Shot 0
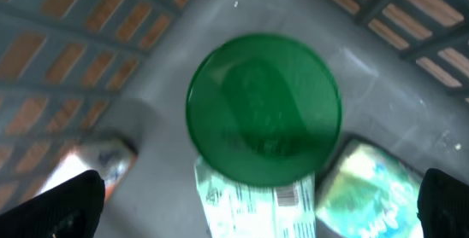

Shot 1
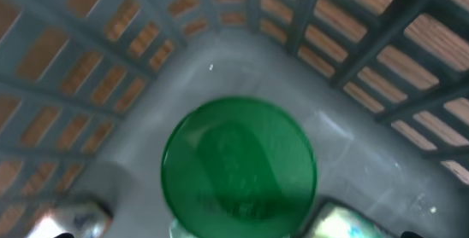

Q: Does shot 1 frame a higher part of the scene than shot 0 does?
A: yes
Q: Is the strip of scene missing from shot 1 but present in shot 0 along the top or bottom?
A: bottom
